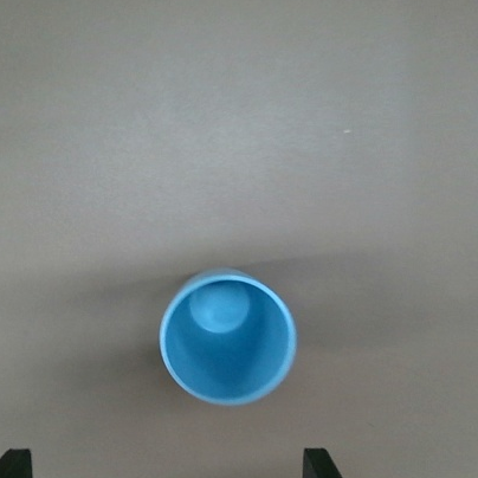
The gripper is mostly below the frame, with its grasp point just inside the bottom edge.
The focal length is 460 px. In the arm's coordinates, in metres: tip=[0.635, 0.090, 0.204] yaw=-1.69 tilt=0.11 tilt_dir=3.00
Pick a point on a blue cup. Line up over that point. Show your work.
Blue cup: pixel (226, 328)
Spot straight below the gripper: (184, 321)
Gap right in the image ≈ 0.033 m
Gap up in the image ≈ -0.015 m
Image right, in the arm's axes = (cos(yaw), sin(yaw)) = (cos(-1.69), sin(-1.69)) = (-0.119, -0.993)
Image up, in the arm's axes = (-sin(yaw), cos(yaw)) = (0.993, -0.119)
Move = gap right × image right + gap up × image up = 0.033 × (-0.119, -0.993) + (-0.015) × (0.993, -0.119) = (-0.019, -0.031) m
New position = tip + move = (0.635, 0.090) + (-0.019, -0.031) = (0.616, 0.059) m
Distance to move = √((-0.019)² + (-0.031)²) = 0.036 m
Lined up before moving (within 0.02 m)? 0.036 ≥ 0.02, so no
